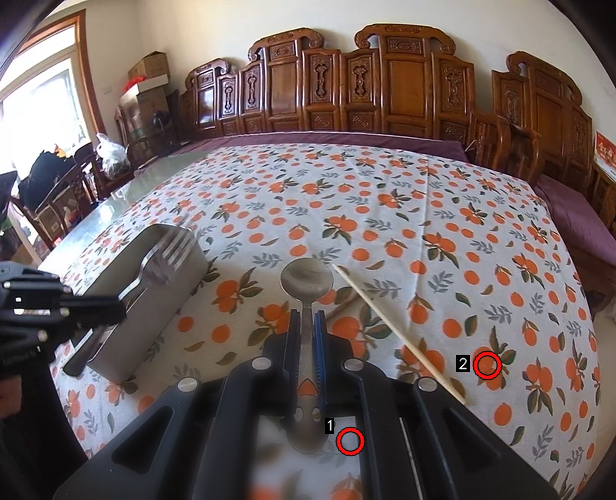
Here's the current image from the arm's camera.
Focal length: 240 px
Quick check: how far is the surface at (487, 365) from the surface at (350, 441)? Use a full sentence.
The segment joining the surface at (487, 365) and the surface at (350, 441) has a length of 13.7 cm.
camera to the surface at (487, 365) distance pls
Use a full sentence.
Relative to the camera, the surface at (487, 365) sits at a depth of 15.2 cm.
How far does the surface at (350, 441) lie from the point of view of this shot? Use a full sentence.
From the viewpoint of this photo, the surface at (350, 441) is 13.5 cm away.
